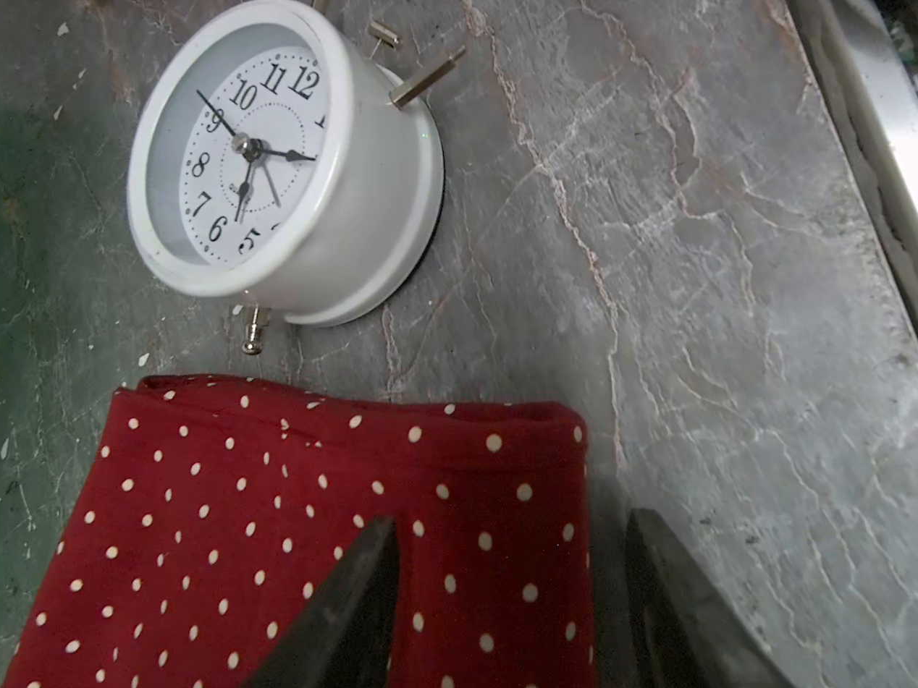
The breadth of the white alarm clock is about 9.4 cm.
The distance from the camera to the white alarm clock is 13.9 cm.
